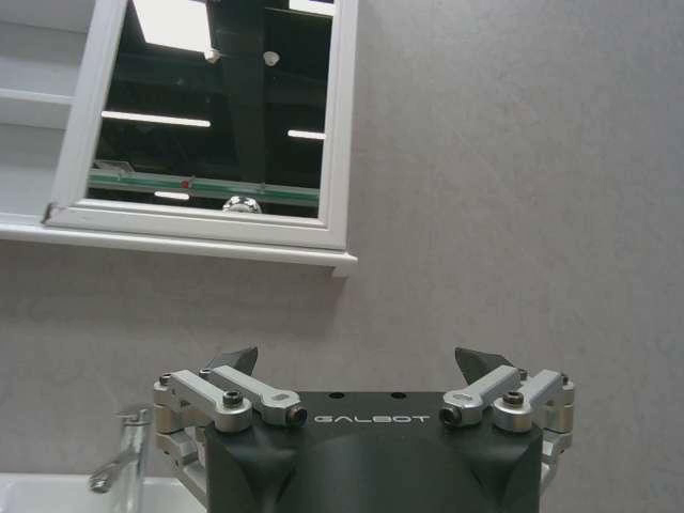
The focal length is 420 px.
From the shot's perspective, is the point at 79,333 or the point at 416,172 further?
the point at 416,172

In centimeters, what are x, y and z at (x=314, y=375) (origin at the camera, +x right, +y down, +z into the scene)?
(-3.6, 19.9, 71.1)

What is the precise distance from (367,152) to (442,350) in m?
0.398

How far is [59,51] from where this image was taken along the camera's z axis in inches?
31.29

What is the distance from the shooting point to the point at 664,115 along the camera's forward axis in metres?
0.874

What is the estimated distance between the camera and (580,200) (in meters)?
0.827

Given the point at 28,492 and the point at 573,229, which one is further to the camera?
the point at 573,229

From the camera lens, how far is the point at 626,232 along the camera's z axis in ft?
2.691

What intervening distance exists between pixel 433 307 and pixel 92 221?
22.66 inches

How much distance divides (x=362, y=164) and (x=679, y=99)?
71.4cm

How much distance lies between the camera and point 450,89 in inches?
33.41

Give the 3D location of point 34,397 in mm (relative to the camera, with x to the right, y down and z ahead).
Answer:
(-479, 220, 656)

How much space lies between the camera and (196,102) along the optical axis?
0.691 m

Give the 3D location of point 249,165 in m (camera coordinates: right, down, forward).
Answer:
(-0.144, -0.157, 0.692)

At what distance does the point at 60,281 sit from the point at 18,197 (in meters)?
0.180

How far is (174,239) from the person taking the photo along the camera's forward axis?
2.067ft

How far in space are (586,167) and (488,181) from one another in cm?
21.3

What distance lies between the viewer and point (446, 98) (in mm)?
844

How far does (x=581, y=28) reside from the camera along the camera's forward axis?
0.897 metres

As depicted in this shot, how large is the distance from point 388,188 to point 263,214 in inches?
10.18

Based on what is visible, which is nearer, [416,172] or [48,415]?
[48,415]
